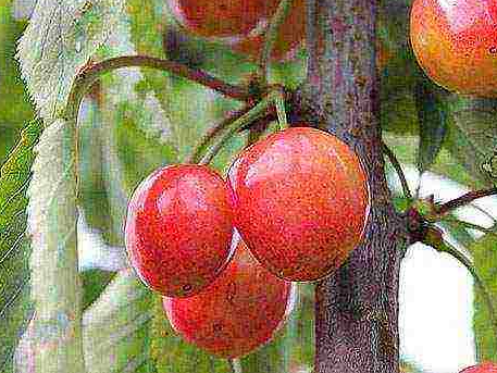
What is the longest measurement of the cluster of cherries seen at [271, 223]?
around 3.4 centimeters

Looking at the cherry seen at [300, 202], how wide is it?
Somewhere near 2.2 centimeters.

Not the pixel distance, the real one: how far is the cherry seen at [300, 202] from the cluster of cherries seen at [271, 223]?
Around 0.5 centimeters.

